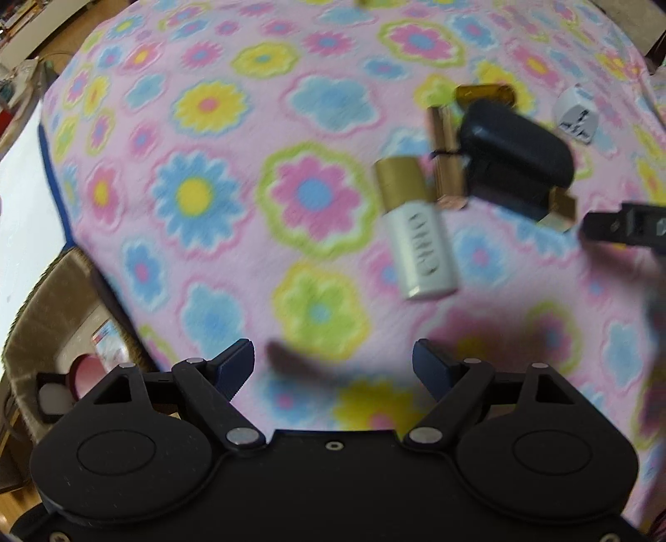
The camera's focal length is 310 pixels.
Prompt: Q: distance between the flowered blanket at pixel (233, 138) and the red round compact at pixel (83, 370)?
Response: 354 millimeters

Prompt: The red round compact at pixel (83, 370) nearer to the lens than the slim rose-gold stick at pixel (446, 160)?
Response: No

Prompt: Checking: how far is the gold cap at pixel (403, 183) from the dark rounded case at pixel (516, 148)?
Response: 79 millimeters

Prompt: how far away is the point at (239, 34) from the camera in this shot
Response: 223 millimeters

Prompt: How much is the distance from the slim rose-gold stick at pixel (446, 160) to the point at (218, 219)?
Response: 144 millimeters

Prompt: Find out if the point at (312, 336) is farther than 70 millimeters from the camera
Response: Yes

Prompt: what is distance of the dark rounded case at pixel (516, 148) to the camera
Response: 158 millimeters

